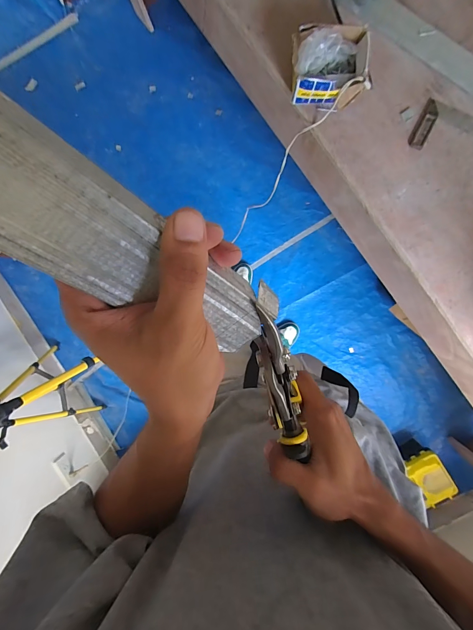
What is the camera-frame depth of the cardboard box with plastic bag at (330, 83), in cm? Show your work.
Edge pixels: (335, 24), (335, 109)
Physical size across the line of sight ≈ 17.3 cm
Apparent size = 109 − 24 = 85 px
Focal length ≈ 310 px
Distance from the camera = focal length × physical size / apparent size = 310 × 17.3 / 85 = 63.1 cm
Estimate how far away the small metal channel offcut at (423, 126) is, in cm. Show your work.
Edge pixels: (434, 99), (411, 147)
Physical size across the line of sight ≈ 11.6 cm
Apparent size = √((434 − 411)² + (147 − 99)²) = 53 px
Distance from the camera = focal length × physical size / apparent size = 310 × 11.6 / 53 = 67.8 cm
